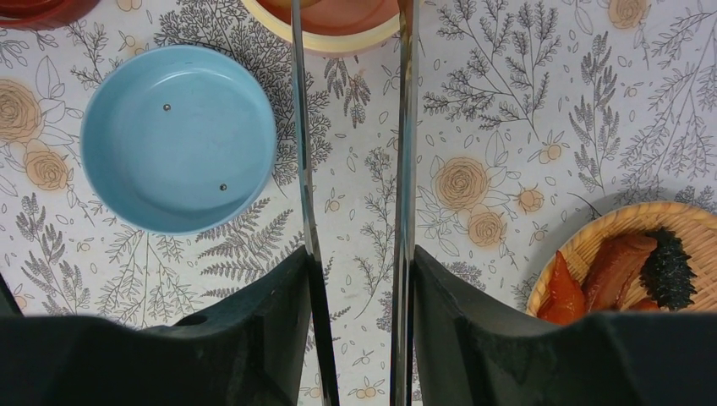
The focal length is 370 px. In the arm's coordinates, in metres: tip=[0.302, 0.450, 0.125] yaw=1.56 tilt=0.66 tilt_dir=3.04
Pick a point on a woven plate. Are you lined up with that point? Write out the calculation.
Woven plate: pixel (686, 219)
Going straight down, the gripper lands at: (349, 197)
Offset right in the picture: about 0.245 m
Offset up in the picture: about -0.016 m
Picture right, in the arm's axes = (cos(yaw), sin(yaw)) = (cos(1.56), sin(1.56)) = (0.011, 1.000)
Picture up, in the arm's axes = (-sin(yaw), cos(yaw)) = (-1.000, 0.011)
Move = offset right * picture right + offset up * picture up = 0.245 * (0.011, 1.000) + (-0.016) * (-1.000, 0.011) = (0.019, 0.245) m
Target = tip + move = (0.302, 0.450) + (0.019, 0.245) = (0.321, 0.695) m
Length of the move = sqrt(0.019^2 + 0.245^2) = 0.246 m
Lined up (within 0.02 m)? 0.246 >= 0.02, so no
